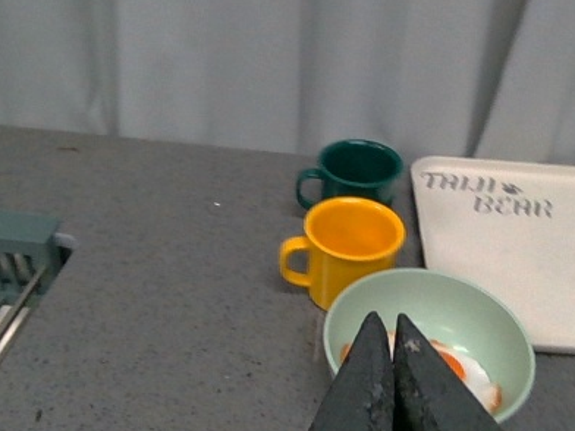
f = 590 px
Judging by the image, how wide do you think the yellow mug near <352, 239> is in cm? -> about 9 centimetres
